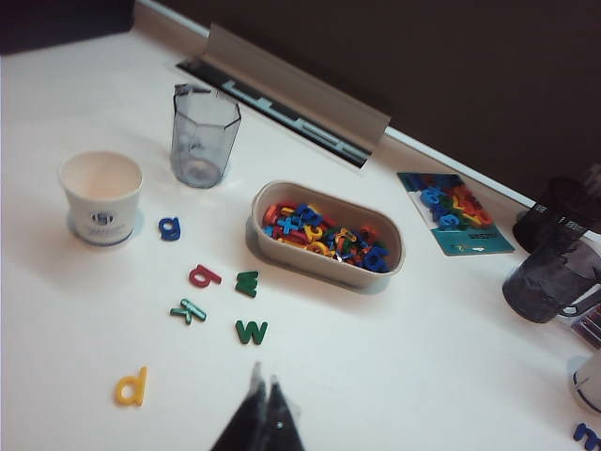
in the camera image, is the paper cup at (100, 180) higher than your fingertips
yes
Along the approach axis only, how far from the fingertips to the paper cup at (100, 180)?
34 centimetres
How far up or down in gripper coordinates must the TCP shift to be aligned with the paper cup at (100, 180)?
down 12 centimetres
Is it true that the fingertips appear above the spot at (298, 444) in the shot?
yes
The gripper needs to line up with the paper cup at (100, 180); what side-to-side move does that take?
left 21 centimetres
